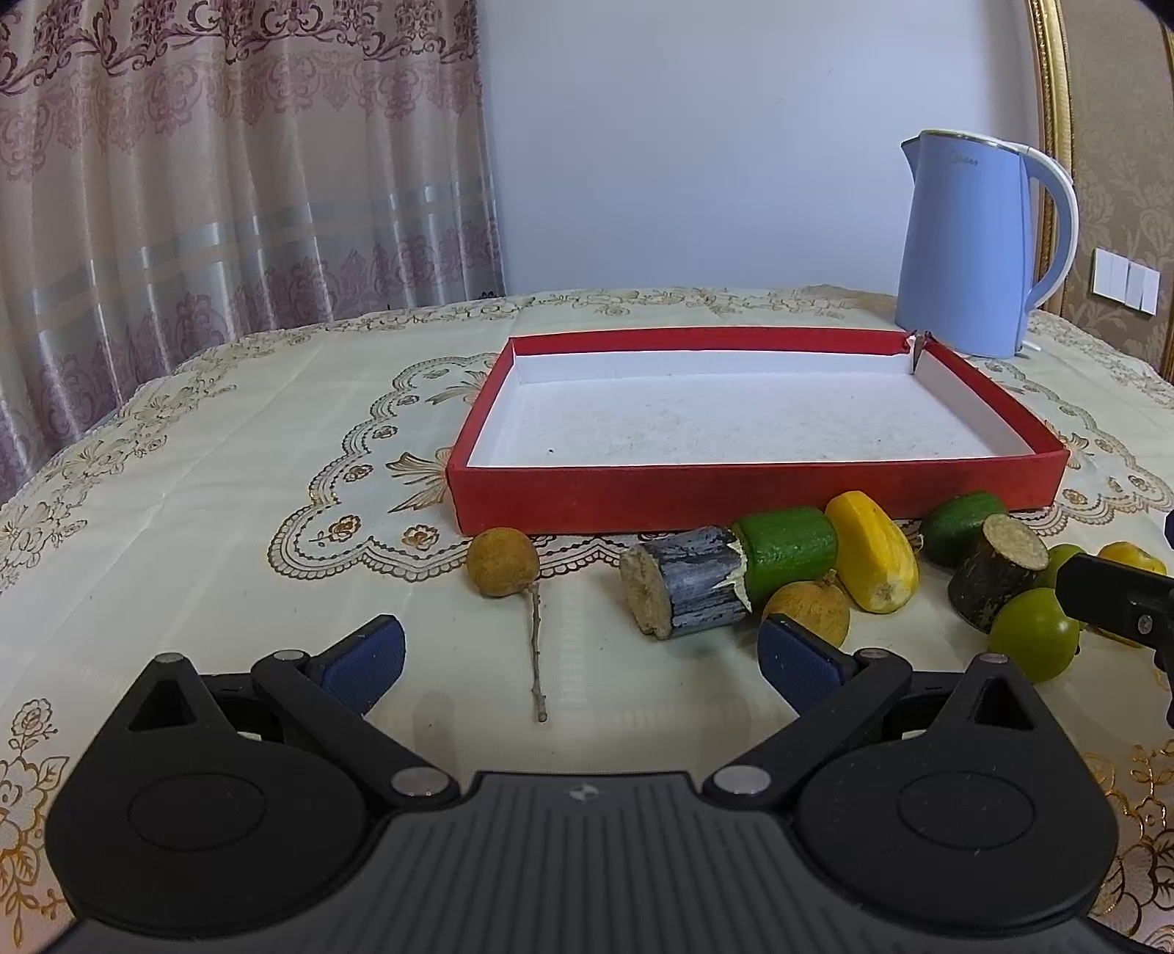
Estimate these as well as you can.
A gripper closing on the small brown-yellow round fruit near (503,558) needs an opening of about 27 millimeters.
